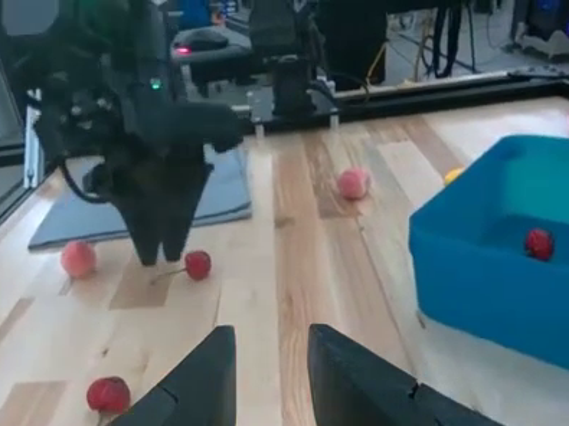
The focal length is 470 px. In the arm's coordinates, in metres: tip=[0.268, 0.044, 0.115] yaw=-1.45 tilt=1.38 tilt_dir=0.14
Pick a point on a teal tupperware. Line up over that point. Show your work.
Teal tupperware: pixel (545, 274)
Going straight down, the gripper lands: below the picture
Error right in the picture ≈ 0.142 m
Error up in the picture ≈ 0.112 m
Picture right, in the arm's axes = (cos(yaw), sin(yaw)) = (cos(-1.45), sin(-1.45)) = (0.121, -0.993)
Picture up, in the arm's axes = (-sin(yaw), cos(yaw)) = (0.993, 0.121)
Move = error right × picture right + error up × picture up = 0.142 × (0.121, -0.993) + 0.112 × (0.993, 0.121) = (0.128, -0.127) m
Goal = tip + move = (0.268, 0.044) + (0.128, -0.127) = (0.396, -0.083) m
Length of the move = √(0.128² + (-0.127)²) = 0.180 m
Already lined up (within 0.02 m)? 0.180 ≥ 0.02, so no
